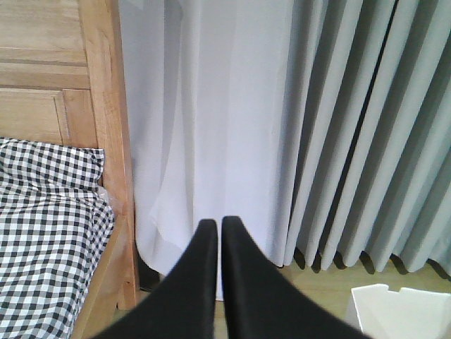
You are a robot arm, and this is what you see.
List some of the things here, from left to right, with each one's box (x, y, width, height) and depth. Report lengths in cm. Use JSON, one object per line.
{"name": "wooden bed frame", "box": [0, 0, 138, 338], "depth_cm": 77.7}
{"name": "black white checkered bedding", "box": [0, 137, 113, 201], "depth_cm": 68.3}
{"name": "white sheer curtain", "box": [120, 0, 331, 274], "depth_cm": 104.0}
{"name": "white plastic bin", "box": [345, 284, 106, 55], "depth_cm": 72.6}

